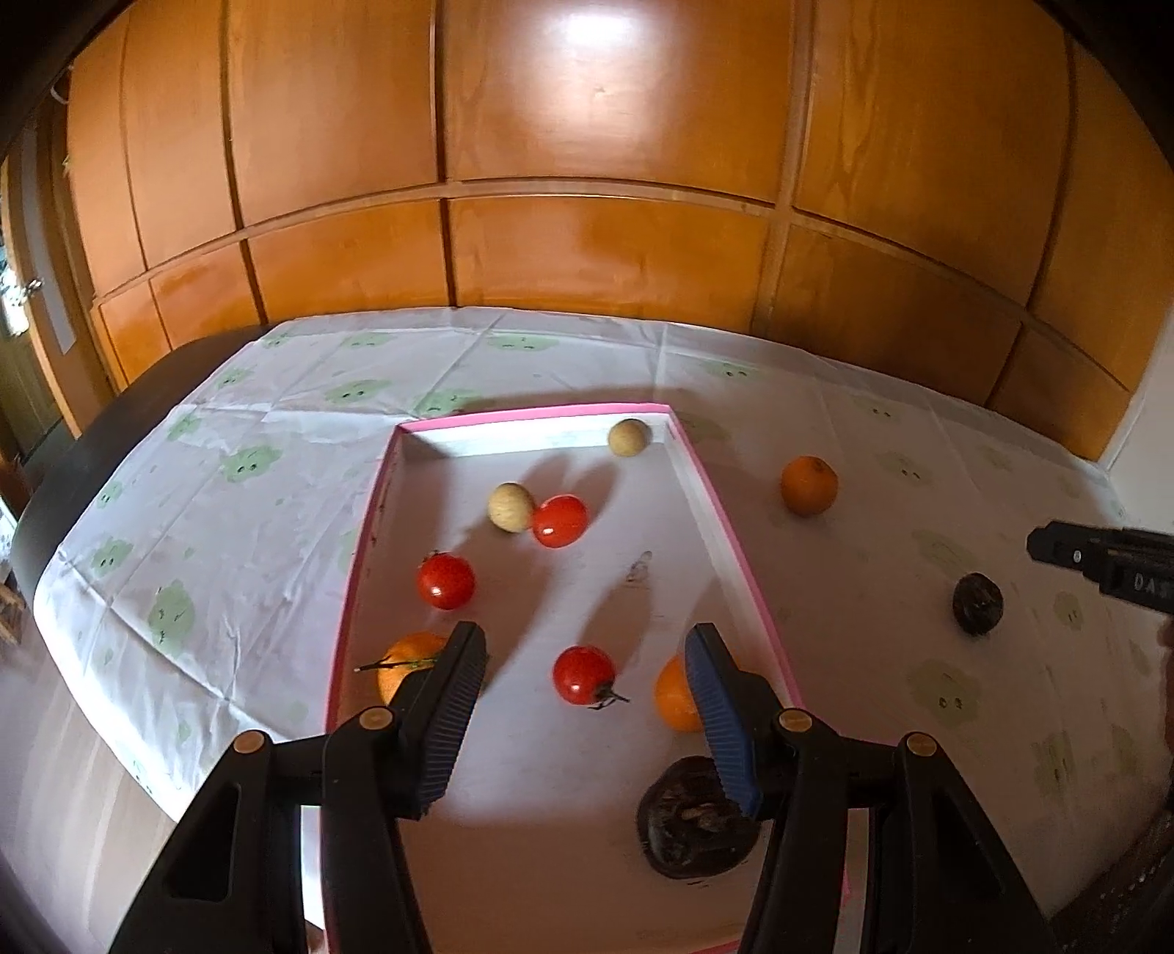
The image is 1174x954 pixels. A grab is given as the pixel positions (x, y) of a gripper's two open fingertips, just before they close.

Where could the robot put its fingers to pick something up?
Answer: [[481, 508], [599, 545]]

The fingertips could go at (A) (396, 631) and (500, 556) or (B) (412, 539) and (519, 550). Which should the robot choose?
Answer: A

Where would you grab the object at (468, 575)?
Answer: [[405, 610], [495, 575]]

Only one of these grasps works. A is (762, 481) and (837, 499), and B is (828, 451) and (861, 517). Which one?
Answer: A

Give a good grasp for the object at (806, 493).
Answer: [[763, 476], [840, 520]]

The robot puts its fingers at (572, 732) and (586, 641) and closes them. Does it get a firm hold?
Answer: Yes

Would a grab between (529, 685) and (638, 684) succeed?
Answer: Yes

